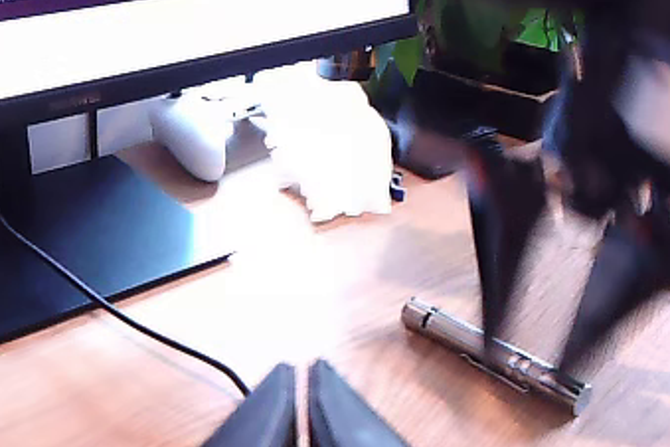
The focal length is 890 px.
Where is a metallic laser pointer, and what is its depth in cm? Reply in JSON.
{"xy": [518, 368], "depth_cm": 46.2}
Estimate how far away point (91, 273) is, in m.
0.554
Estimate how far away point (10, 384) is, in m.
0.468
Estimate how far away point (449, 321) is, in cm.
49.9
